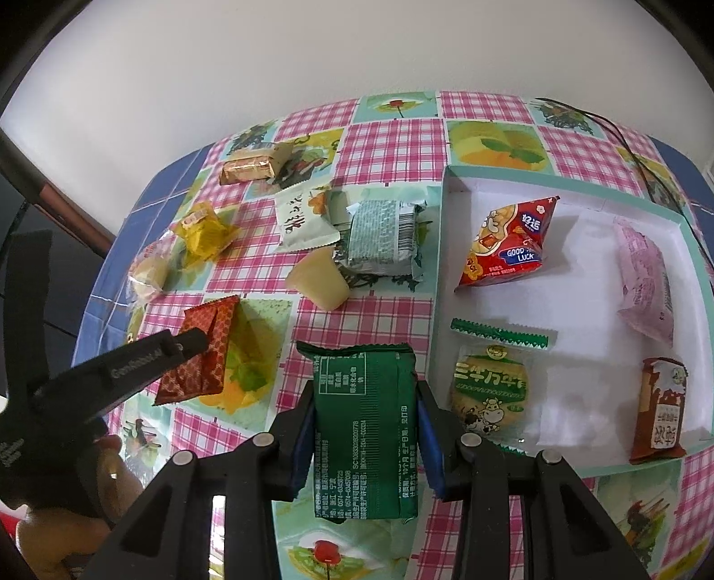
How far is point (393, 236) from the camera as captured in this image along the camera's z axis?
201 mm

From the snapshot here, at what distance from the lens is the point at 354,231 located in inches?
8.36

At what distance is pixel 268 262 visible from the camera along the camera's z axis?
26.0 centimetres

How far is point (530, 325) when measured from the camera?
0.165m

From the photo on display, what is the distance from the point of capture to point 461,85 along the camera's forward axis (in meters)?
0.309

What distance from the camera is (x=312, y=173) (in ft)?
0.983

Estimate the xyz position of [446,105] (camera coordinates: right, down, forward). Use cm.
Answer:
(11.6, -25.2, 30.1)

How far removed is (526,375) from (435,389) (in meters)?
0.059

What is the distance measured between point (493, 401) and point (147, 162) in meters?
0.888

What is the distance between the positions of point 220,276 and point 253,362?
112mm

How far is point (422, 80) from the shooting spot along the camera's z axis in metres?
0.320

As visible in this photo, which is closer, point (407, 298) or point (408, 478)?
point (408, 478)

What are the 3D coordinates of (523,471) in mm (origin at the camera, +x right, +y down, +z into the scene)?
(50, 53, 59)

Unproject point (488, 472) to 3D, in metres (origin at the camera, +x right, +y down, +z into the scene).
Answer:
(0.036, 0.048, 0.057)

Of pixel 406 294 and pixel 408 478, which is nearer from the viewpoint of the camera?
pixel 408 478

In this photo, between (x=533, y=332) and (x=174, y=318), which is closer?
(x=533, y=332)

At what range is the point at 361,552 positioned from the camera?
0.397 feet

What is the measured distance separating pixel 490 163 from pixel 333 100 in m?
0.285

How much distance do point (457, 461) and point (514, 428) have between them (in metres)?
0.100

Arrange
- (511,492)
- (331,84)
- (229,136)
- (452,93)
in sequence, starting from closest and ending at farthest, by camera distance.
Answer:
(511,492) < (452,93) < (331,84) < (229,136)

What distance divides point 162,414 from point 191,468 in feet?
0.781

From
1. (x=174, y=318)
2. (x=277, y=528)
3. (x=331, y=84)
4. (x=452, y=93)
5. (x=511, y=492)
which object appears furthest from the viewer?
(x=331, y=84)

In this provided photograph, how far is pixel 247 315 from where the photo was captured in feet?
0.779
